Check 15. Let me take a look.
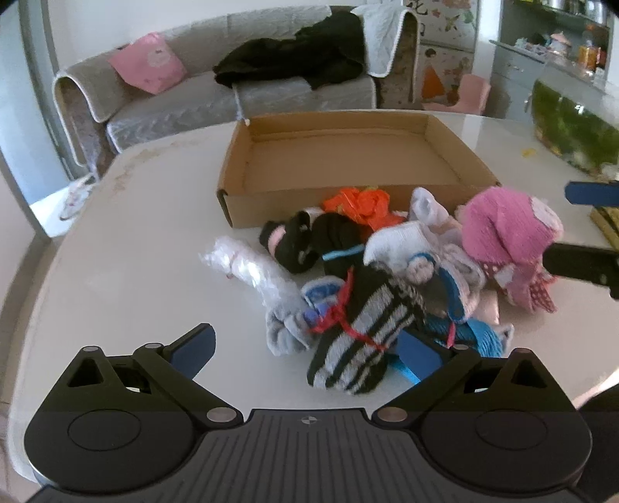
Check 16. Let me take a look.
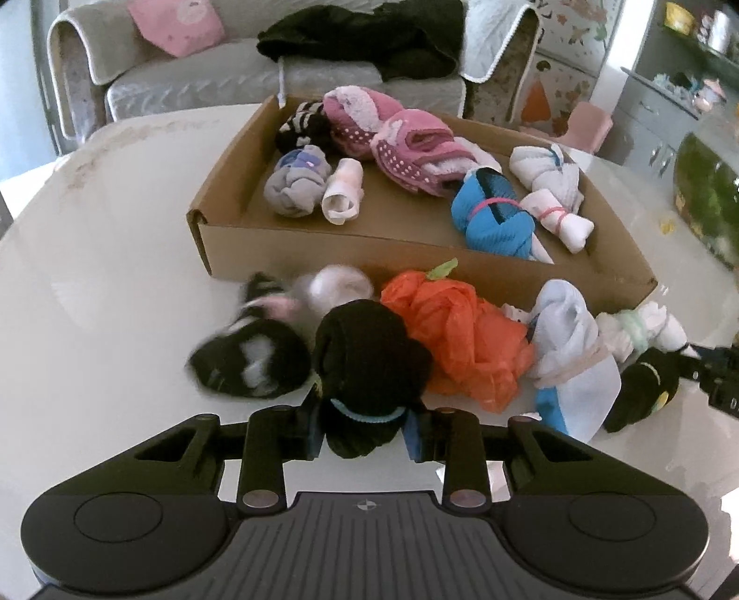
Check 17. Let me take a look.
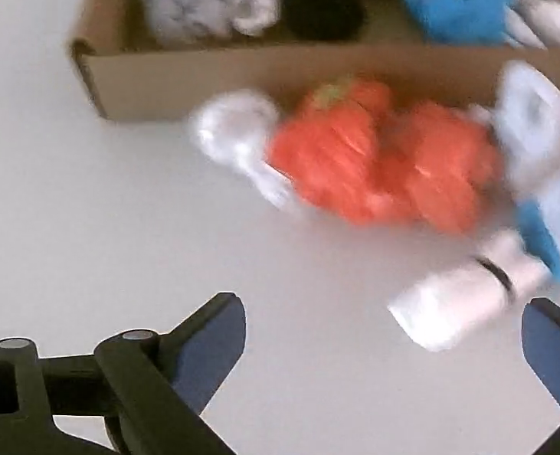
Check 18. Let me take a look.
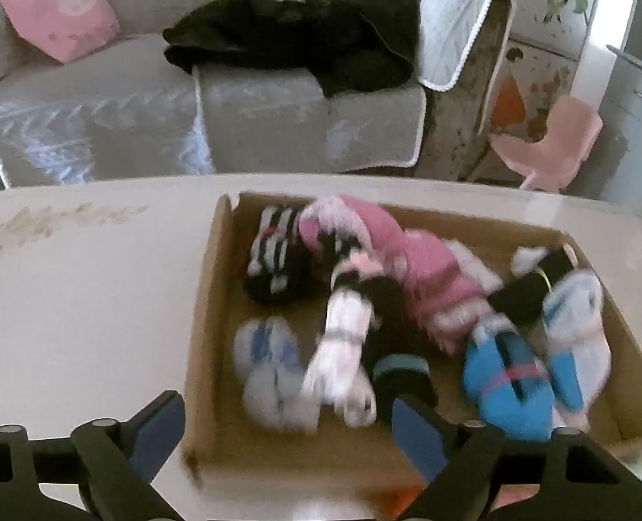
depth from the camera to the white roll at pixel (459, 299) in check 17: 20.3cm.
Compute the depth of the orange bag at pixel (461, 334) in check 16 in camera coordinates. 14.1cm.
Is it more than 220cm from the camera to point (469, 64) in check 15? No.
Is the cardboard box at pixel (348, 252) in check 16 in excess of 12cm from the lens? Yes.
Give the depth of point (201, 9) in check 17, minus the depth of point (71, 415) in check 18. 5.4cm.
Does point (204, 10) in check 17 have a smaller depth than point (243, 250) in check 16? No.
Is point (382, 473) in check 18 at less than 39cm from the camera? Yes.
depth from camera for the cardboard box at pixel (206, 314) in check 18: 25.2cm.
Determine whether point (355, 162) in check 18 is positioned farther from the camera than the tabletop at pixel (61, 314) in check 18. Yes.
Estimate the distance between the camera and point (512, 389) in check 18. 24.3cm.
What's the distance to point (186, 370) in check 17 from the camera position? 10.8cm.
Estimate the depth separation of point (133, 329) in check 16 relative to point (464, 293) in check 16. 3.1cm.
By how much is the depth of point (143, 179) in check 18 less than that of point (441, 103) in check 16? 55.0cm.
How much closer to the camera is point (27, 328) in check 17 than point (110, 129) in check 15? 72.6cm.
